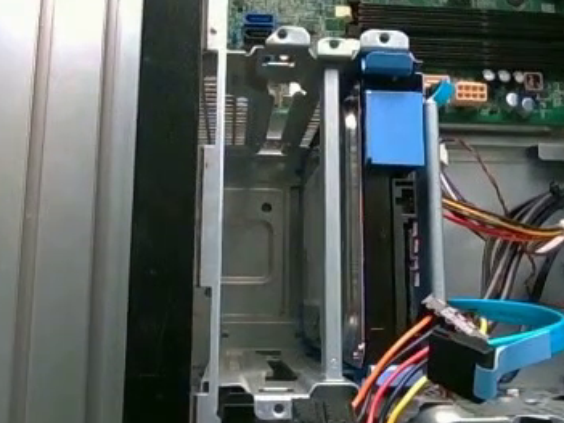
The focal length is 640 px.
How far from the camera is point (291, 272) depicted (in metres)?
0.358

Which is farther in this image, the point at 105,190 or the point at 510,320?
the point at 105,190

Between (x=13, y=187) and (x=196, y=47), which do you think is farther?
(x=13, y=187)

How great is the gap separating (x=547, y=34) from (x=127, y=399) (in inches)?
12.48

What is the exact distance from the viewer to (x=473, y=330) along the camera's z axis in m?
0.191

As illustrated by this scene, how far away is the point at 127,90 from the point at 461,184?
204 mm

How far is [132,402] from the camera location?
0.596ft

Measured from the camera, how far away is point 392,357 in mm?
201

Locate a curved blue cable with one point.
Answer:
(519,343)

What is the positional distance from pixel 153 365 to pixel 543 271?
264 mm

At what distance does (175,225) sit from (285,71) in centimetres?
7.7

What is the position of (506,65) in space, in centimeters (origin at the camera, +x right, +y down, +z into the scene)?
(13.1, -8.5, 36.5)

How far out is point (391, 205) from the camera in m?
0.217

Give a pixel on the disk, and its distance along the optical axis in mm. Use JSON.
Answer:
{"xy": [391, 131], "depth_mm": 216}

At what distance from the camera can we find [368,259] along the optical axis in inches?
8.43

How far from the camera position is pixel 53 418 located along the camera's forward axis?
1.123ft

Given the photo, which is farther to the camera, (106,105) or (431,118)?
(106,105)

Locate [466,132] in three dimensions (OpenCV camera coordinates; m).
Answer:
(0.109, -0.047, 0.375)

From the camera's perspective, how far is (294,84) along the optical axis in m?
0.261
